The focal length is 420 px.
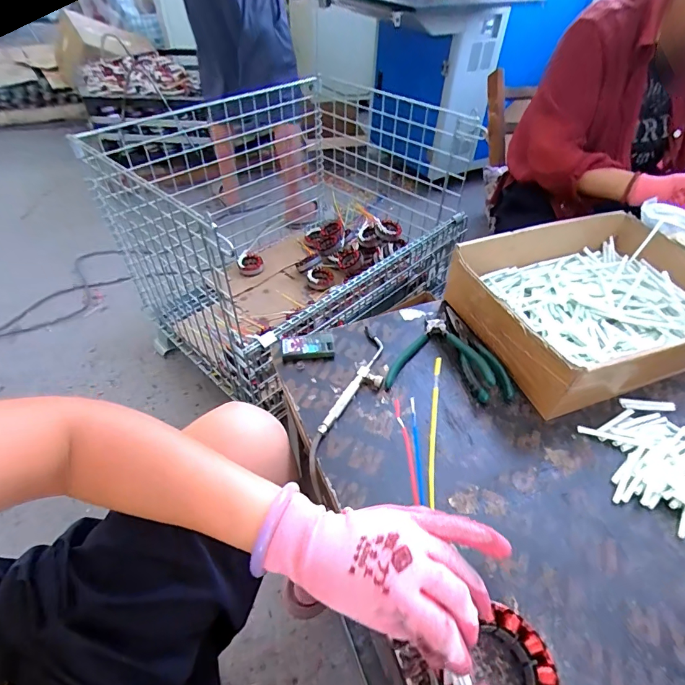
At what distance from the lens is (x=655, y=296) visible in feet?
1.926

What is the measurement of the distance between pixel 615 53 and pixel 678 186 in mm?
288

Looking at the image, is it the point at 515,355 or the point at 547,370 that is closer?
the point at 547,370

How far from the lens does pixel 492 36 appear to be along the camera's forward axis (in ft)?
5.215

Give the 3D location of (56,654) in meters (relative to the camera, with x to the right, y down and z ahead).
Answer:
(-0.218, 0.238, 0.318)

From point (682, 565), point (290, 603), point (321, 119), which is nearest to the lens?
point (682, 565)

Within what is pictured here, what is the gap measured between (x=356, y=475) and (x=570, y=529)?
0.692ft

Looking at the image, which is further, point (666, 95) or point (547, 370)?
point (666, 95)

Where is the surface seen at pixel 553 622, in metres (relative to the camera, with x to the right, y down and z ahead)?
(0.176, 0.234, 0.349)

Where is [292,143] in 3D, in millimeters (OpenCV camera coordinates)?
(-177, -698, 1463)

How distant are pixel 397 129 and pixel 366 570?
4.154ft

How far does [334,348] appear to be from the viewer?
544mm

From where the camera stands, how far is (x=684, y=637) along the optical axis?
0.340 m

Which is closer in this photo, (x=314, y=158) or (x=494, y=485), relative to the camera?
(x=494, y=485)

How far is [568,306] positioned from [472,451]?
0.274 metres

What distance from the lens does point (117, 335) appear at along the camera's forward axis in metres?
1.443

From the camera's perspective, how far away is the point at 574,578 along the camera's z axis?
374 millimetres

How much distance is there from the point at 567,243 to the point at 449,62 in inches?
54.31

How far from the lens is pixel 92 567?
1.202 ft

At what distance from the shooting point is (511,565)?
1.231ft

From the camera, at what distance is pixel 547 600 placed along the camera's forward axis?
36.0 cm

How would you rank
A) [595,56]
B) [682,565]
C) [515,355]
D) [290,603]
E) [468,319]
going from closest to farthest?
[682,565] → [515,355] → [468,319] → [290,603] → [595,56]

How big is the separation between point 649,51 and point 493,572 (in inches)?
38.52
